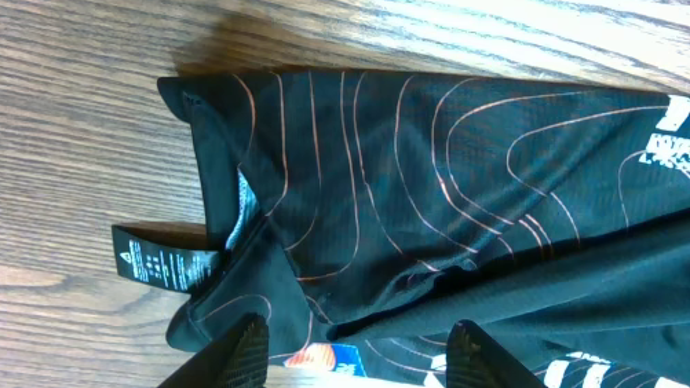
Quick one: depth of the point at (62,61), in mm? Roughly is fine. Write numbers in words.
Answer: one hundred fifty-seven millimetres
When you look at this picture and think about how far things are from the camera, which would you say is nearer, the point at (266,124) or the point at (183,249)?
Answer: the point at (266,124)
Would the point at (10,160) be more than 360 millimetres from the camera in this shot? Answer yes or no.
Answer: no
